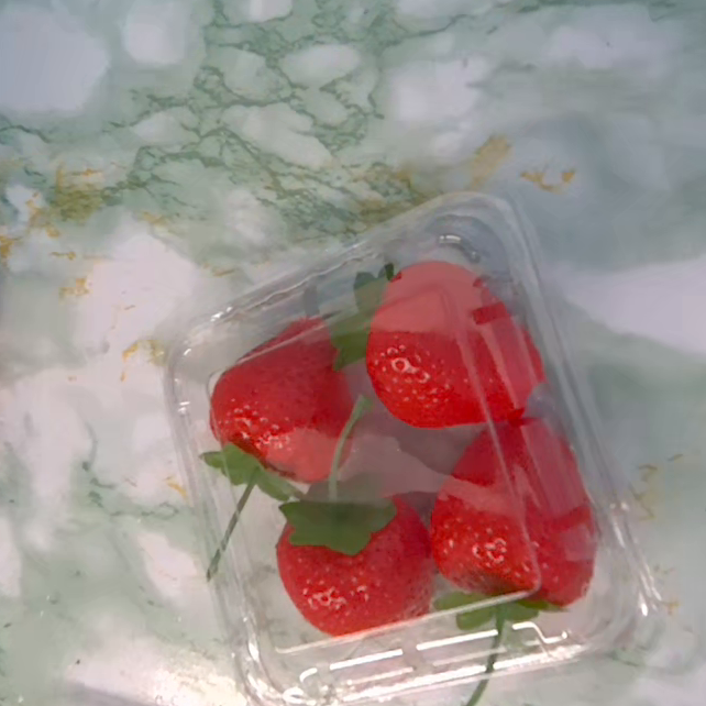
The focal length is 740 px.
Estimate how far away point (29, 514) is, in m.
0.260
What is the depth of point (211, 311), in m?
0.229
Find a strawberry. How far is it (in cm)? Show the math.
Location: (454, 364)
Endpoints: (385, 288), (503, 422)
Apparent size = √((503 - 385)² + (422 - 288)²) = 179 px
Physical size ≈ 4.0 cm
Depth = focal length · physical size / apparent size = 740 · 4.0 / 179 = 16.5 cm
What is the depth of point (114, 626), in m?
0.247
